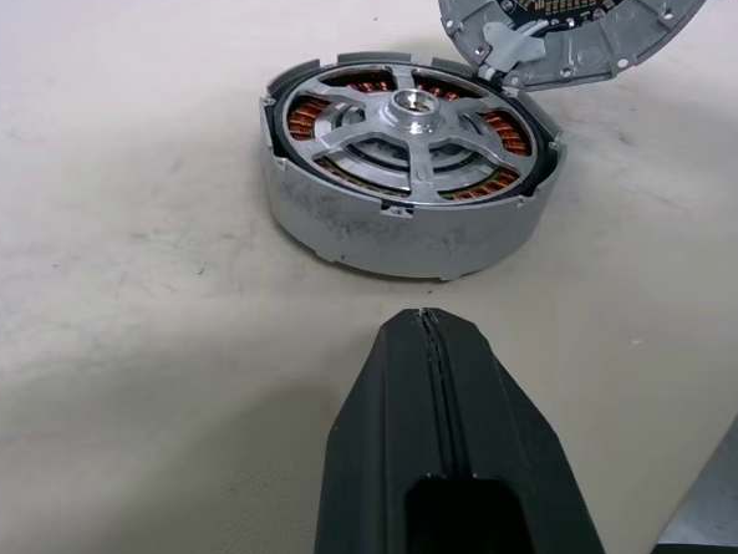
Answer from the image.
Where in the image do you see the spoked rotor, and how far from the camera (in centimetres)? It may not be in the frame, in which case answer "missing".
(410, 106), 15 centimeters
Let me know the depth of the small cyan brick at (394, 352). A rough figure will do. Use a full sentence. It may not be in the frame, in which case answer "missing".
missing
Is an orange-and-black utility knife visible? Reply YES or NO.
NO.
Order point (437, 93) and point (439, 435) by distance to the camera: which is closest? Use a full sentence.
Of point (437, 93) and point (439, 435), the shallower in depth is point (439, 435).
